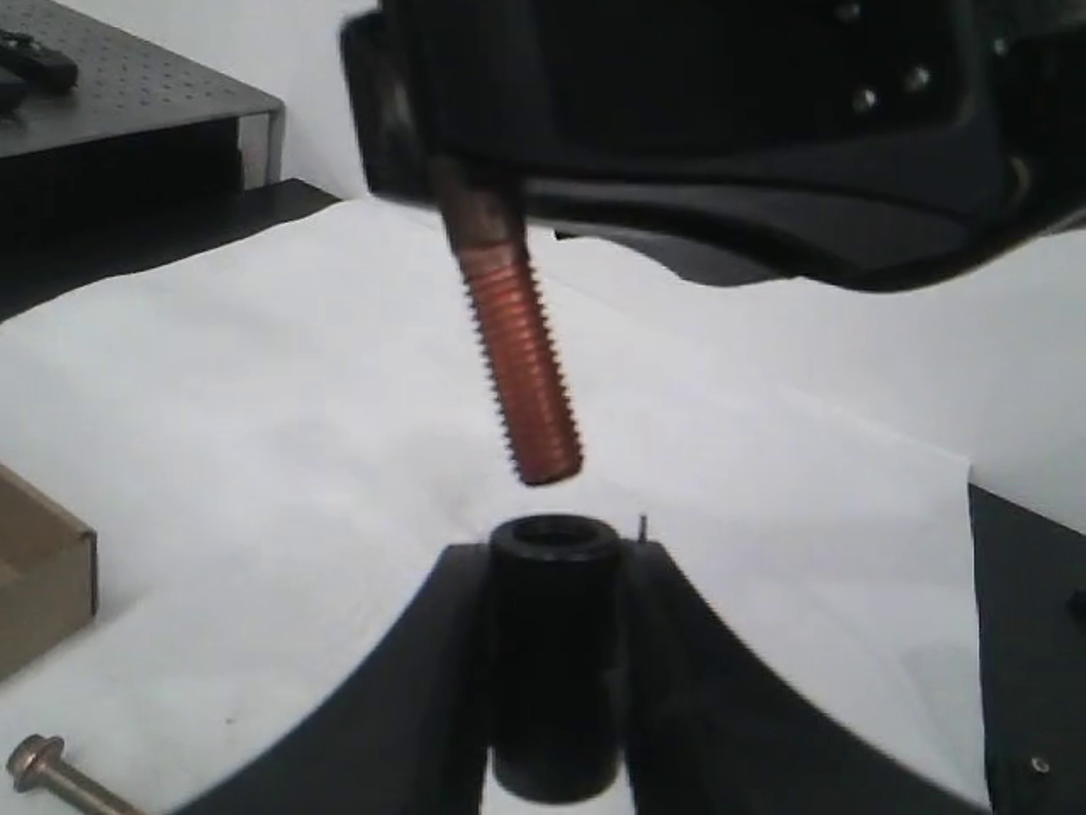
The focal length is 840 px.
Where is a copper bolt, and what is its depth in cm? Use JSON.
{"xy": [523, 364], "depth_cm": 10.8}
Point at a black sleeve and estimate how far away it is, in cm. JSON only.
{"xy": [552, 681], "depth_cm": 10.6}
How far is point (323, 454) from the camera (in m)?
0.469
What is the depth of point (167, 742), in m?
0.315
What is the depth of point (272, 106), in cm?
75.1
